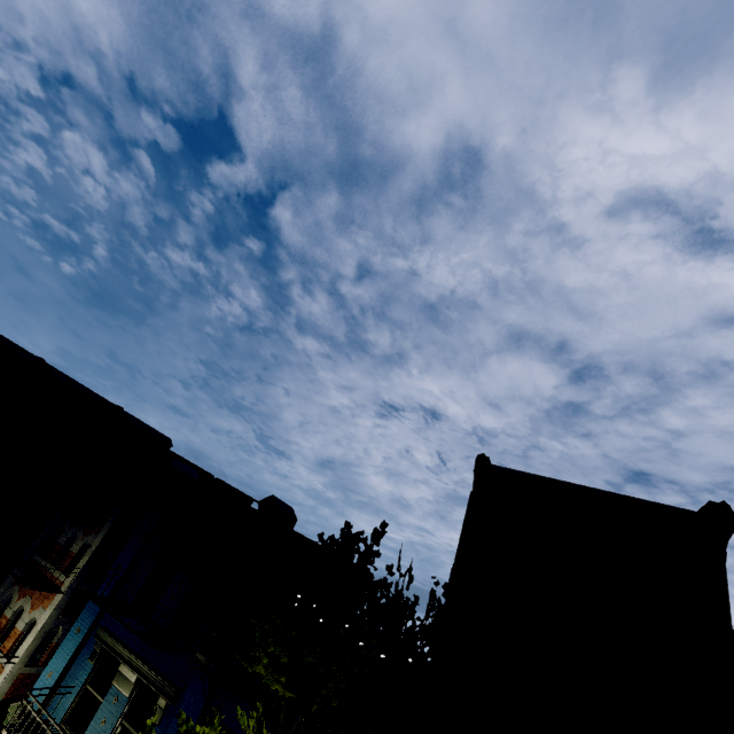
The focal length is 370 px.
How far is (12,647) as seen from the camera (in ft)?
40.1

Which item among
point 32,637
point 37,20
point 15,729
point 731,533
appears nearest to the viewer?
point 731,533

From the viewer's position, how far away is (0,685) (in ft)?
37.1

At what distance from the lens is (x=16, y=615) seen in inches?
512

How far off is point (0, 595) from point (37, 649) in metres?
2.81

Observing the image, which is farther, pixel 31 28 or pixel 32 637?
pixel 31 28

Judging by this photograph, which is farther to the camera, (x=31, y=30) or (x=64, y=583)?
(x=31, y=30)

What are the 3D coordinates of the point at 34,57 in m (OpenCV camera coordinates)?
(-70.51, -65.64, 77.94)

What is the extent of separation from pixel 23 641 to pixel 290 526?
1006 centimetres

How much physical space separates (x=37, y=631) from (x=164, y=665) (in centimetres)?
554

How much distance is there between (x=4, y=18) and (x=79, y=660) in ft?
385

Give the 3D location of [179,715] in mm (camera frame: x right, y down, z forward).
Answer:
(-3114, 5780, 6094)

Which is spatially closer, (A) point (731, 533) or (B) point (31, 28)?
(A) point (731, 533)

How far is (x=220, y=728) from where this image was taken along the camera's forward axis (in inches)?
270

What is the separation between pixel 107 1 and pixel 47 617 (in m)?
118

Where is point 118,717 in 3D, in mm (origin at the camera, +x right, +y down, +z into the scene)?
(-6586, 9293, 9734)

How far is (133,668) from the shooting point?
1019 centimetres

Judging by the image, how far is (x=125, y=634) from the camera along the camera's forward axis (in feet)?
36.1

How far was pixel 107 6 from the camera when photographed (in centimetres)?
7931

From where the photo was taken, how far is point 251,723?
6.59m

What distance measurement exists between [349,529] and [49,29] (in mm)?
121543

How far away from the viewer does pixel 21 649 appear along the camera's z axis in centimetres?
1180

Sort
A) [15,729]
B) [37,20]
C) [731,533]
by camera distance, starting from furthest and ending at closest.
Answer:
[37,20]
[15,729]
[731,533]
